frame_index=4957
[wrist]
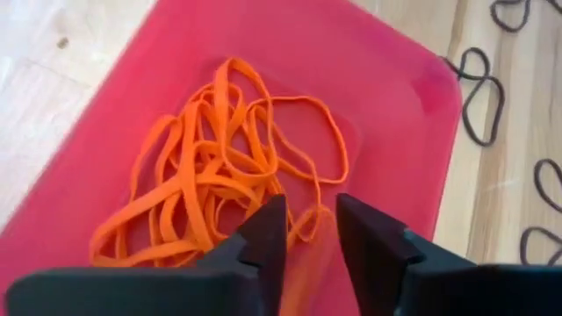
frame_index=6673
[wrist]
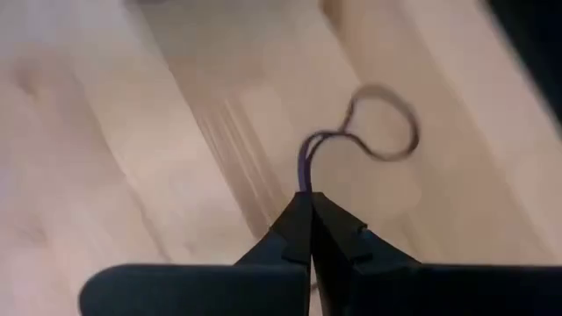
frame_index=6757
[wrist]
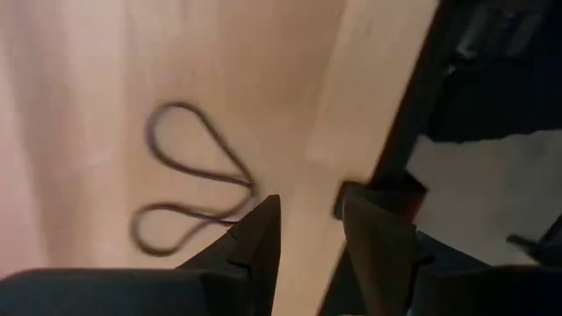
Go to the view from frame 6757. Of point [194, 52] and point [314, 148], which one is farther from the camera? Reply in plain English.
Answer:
Comparing point [194, 52] and point [314, 148], the more distant object is point [314, 148].
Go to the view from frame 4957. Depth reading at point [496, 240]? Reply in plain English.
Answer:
The estimated depth of point [496, 240] from the camera is 20.6 cm.
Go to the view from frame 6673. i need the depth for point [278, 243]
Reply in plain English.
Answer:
The camera sees point [278, 243] at a depth of 6.7 cm.
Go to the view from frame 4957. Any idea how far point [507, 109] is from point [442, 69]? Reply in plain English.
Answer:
The distance of point [507, 109] from point [442, 69] is about 16.0 cm.
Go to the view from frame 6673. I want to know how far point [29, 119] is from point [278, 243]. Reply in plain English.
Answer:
In the real scene, point [29, 119] and point [278, 243] are separated by 16.5 cm, point to point.
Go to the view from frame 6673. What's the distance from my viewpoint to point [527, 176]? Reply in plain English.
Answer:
The estimated depth of point [527, 176] from the camera is 15.5 cm.
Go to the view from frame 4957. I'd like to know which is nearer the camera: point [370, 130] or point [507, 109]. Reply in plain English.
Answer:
Of point [370, 130] and point [507, 109], nearest the camera position is point [370, 130].
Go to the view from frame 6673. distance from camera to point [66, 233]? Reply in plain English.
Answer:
The camera sees point [66, 233] at a depth of 14.6 cm.
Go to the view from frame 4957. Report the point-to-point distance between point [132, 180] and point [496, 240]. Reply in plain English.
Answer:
Measured in 3D, the distance from point [132, 180] to point [496, 240] is 24.3 cm.
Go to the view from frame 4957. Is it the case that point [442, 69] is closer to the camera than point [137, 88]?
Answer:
yes
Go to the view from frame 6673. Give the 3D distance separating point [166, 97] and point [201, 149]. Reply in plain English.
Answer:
Measured point to point, point [166, 97] and point [201, 149] are 3.5 cm apart.
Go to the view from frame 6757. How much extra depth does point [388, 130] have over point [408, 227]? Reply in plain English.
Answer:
Seen from the camera, point [388, 130] lies further off than point [408, 227] by about 8.4 cm.
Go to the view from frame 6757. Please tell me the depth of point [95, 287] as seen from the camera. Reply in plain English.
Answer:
The camera sees point [95, 287] at a depth of 3.5 cm.
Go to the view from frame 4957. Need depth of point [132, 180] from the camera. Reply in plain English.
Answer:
Relative to the camera, point [132, 180] sits at a depth of 12.9 cm.
